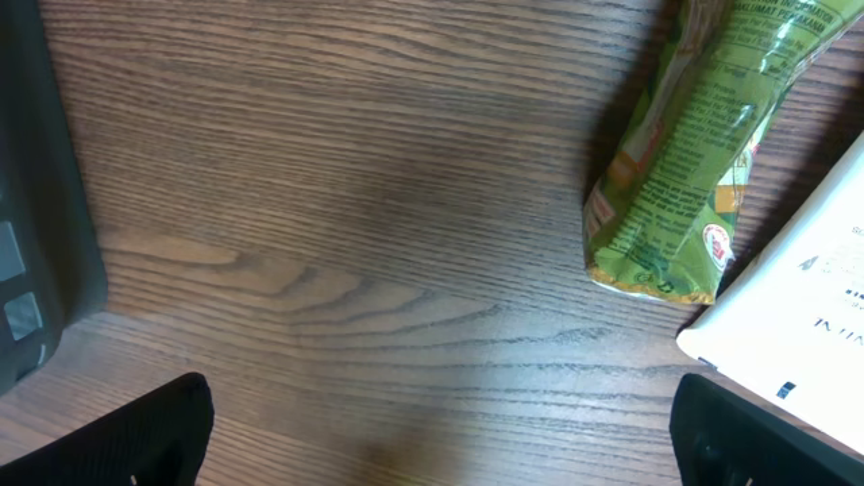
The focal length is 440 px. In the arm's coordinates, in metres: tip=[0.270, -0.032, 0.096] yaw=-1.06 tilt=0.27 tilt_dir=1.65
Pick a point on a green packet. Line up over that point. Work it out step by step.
Green packet: pixel (745, 45)
Spot straight below the gripper: (490, 242)
Offset right in the picture ≈ 0.061 m
Offset up in the picture ≈ 0.074 m
Picture right, in the arm's axes = (cos(yaw), sin(yaw)) = (cos(-1.06), sin(-1.06)) = (0.489, -0.872)
Picture up, in the arm's axes = (-sin(yaw), cos(yaw)) = (0.872, 0.489)
Move = offset right × picture right + offset up × picture up = 0.061 × (0.489, -0.872) + 0.074 × (0.872, 0.489) = (0.094, -0.017) m
Goal = tip + move = (0.270, -0.032) + (0.094, -0.017) = (0.364, -0.049) m
Length of the move = √(0.094² + (-0.017)²) = 0.096 m
Lined up before the move (within 0.02 m)? 0.096 ≥ 0.02, so no
